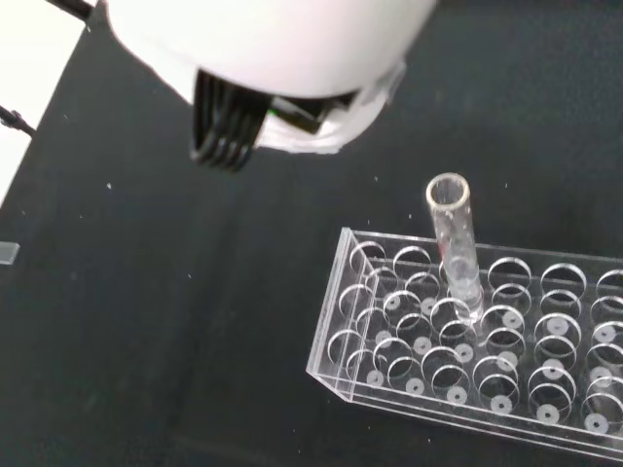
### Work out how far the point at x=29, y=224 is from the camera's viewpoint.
19.5 inches

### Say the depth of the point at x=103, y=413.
15.8 inches

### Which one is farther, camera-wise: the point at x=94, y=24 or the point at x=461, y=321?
the point at x=94, y=24

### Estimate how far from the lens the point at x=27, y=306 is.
18.0 inches

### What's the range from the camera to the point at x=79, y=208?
19.1 inches

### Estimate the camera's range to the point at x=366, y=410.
13.8 inches

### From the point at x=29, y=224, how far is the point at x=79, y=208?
1.8 inches

